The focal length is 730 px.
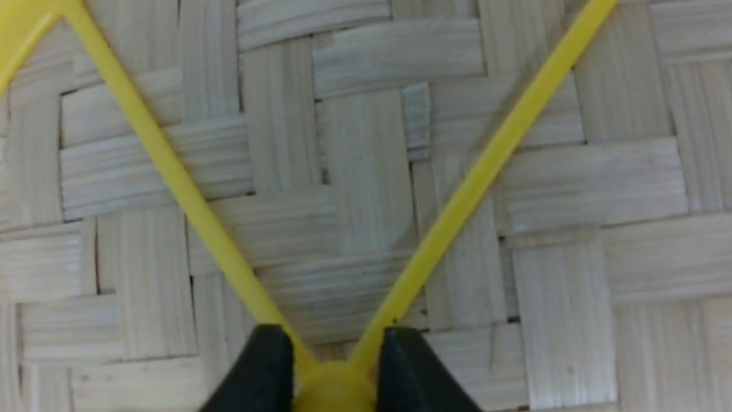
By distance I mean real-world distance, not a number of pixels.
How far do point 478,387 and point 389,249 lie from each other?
28mm

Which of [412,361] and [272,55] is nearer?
[412,361]

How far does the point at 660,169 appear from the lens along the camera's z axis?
0.127 meters

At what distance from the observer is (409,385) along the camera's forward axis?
0.314 feet

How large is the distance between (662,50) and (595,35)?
1.1 centimetres

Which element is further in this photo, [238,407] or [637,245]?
[637,245]

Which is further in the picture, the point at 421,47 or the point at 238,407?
the point at 421,47

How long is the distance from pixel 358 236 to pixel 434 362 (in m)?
0.033

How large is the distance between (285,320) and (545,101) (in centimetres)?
6.0

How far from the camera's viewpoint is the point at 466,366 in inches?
5.08

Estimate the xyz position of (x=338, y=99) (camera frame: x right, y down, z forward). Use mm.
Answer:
(-5, -19, 130)

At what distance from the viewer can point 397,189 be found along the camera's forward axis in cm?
12.9

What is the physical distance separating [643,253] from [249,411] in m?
0.074

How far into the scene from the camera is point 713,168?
12.7 cm

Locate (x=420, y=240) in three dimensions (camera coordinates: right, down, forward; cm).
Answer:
(0.9, 0.6, 12.9)

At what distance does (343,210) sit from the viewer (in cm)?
13.0

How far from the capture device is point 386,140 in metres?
0.129

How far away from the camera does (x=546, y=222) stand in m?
0.128

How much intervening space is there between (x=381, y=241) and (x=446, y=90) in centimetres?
2.9

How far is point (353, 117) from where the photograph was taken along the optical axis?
0.130 meters

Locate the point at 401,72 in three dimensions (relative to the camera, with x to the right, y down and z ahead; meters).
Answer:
(0.006, -0.023, 0.129)
